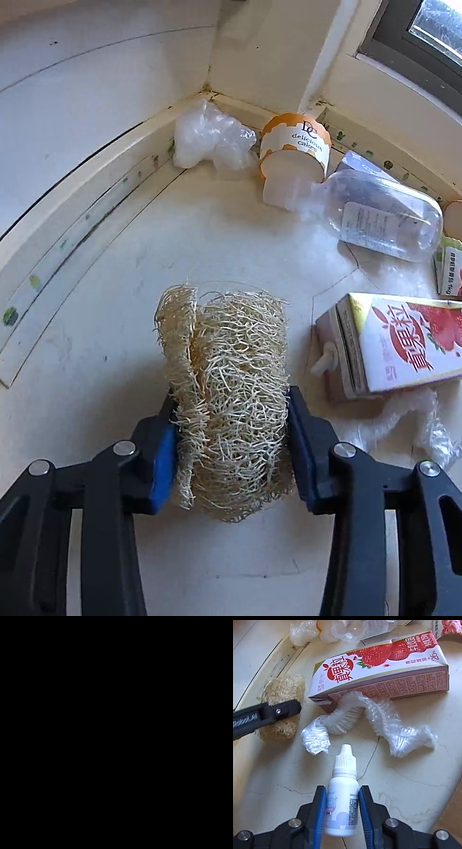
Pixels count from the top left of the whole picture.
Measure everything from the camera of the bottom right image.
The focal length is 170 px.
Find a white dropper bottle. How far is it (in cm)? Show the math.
Position in the image: (343, 799)
Edge pixels: (327, 789), (358, 791)
Span in pixels = √((358 − 327)² + (791 − 789)²) = 31 px
True span ≈ 2.2 cm
Depth = focal length × true span / span in pixels = 170 × 2.2 / 31 = 12.1 cm
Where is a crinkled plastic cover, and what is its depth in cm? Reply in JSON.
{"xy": [371, 718], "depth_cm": 14.4}
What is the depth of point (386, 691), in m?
0.142
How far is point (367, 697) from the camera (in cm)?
15.1
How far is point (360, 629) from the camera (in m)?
0.208
